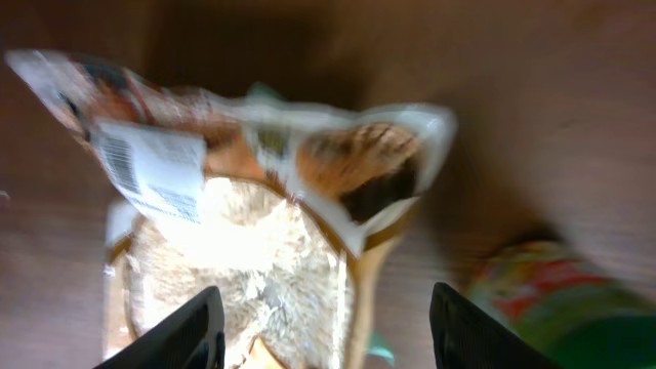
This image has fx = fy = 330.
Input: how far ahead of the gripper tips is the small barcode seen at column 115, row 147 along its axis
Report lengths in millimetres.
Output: 50
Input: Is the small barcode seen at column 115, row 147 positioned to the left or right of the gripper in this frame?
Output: left
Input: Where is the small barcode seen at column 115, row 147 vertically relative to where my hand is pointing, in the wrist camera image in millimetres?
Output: 29 up
